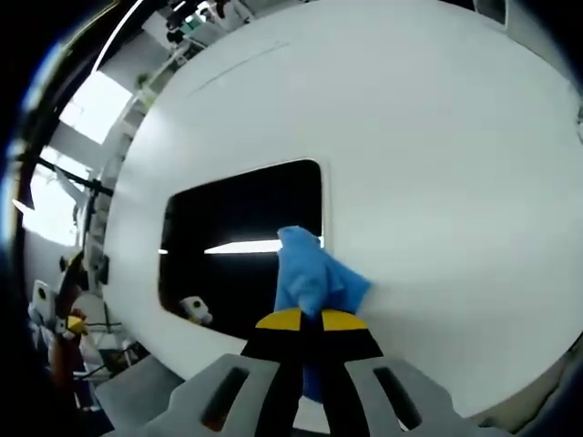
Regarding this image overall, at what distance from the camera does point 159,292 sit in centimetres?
19.7

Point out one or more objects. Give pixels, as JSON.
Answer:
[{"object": "bright window", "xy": [86, 105]}]

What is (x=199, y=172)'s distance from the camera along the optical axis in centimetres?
22.2

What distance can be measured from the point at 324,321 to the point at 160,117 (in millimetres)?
665

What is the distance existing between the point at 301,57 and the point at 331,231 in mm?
285

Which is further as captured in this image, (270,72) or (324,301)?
(270,72)

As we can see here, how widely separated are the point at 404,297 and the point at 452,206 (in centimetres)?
7.7

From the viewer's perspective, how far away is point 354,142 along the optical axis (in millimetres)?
154

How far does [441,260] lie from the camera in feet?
0.358

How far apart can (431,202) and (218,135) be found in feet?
0.866

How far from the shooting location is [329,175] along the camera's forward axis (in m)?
0.154

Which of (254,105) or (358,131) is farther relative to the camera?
(254,105)

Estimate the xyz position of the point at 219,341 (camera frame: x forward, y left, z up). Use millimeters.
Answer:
(152, 82, -120)

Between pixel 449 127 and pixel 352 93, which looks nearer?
pixel 449 127

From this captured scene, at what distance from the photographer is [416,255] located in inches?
4.61

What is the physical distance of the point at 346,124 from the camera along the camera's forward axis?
16.2 centimetres

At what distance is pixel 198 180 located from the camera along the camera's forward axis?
21.8cm

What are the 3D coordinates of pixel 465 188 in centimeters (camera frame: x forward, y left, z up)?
(11.2, -13.0, 2.8)
